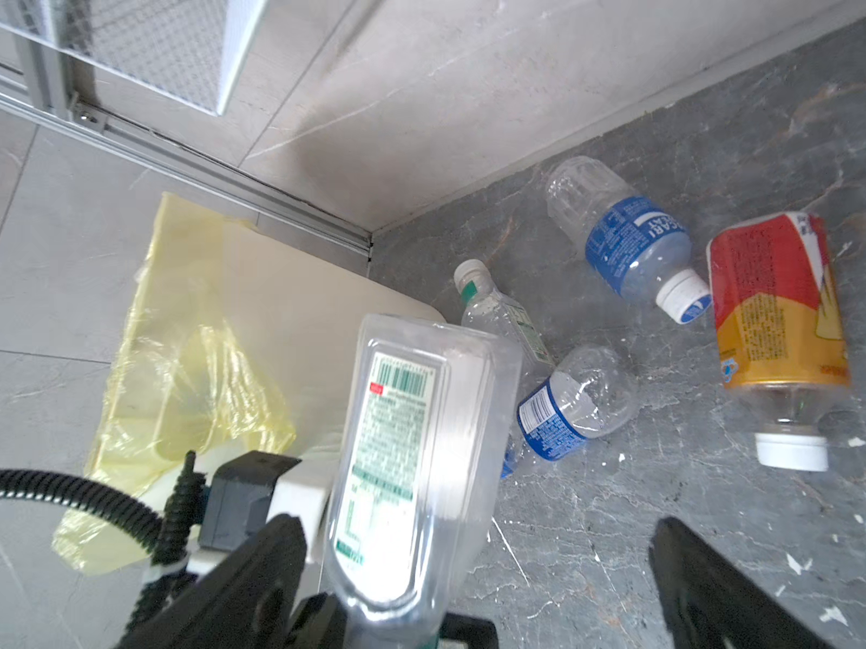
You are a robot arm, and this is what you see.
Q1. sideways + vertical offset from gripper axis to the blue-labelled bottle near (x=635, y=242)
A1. 0.115 m right and 0.021 m up

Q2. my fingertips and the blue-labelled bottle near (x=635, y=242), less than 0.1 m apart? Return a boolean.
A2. false

